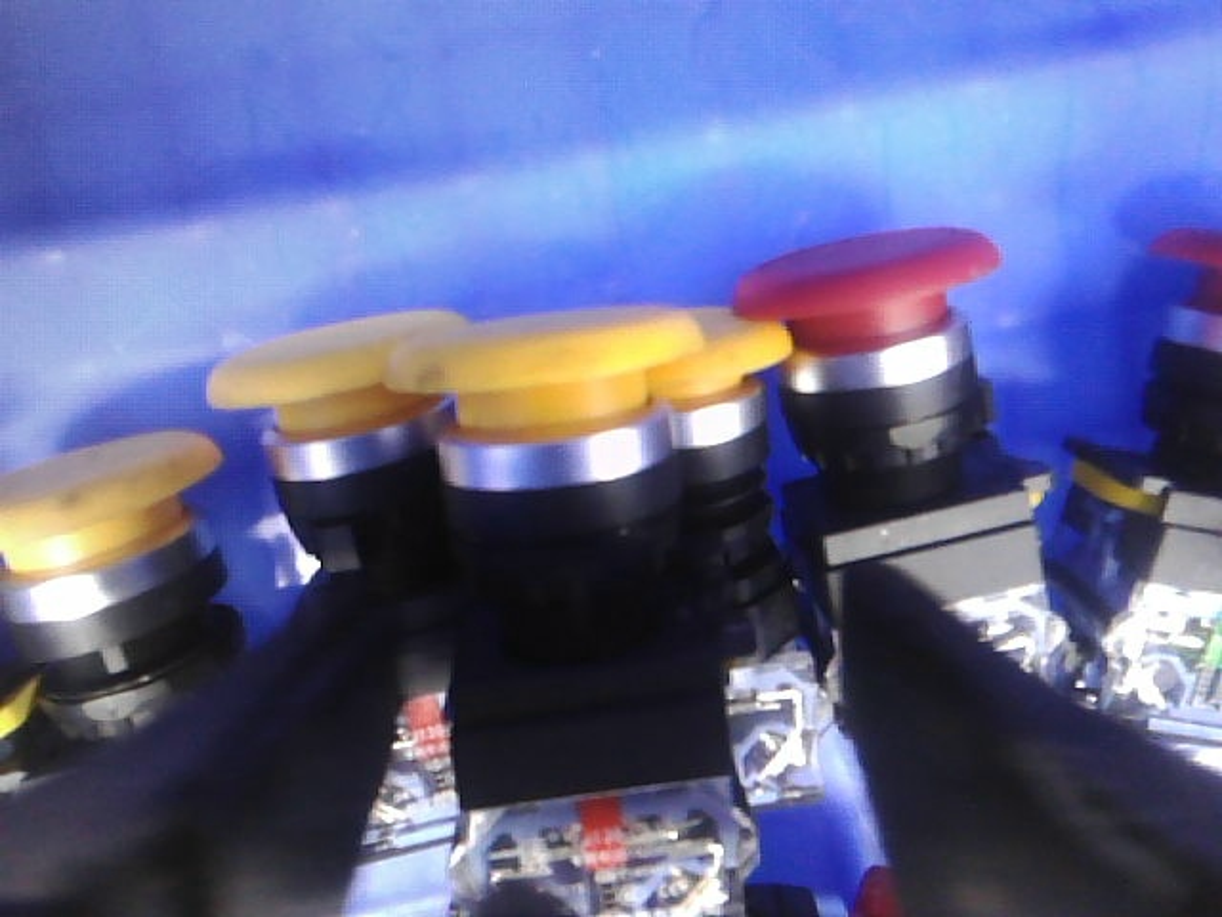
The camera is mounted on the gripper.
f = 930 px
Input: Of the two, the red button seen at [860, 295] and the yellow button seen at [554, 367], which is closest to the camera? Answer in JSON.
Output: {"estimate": "yellow button"}
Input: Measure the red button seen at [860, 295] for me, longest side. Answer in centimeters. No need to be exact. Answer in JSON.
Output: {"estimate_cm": 3}
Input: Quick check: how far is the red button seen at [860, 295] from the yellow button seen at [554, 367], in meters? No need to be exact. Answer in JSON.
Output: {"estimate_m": 0.05}
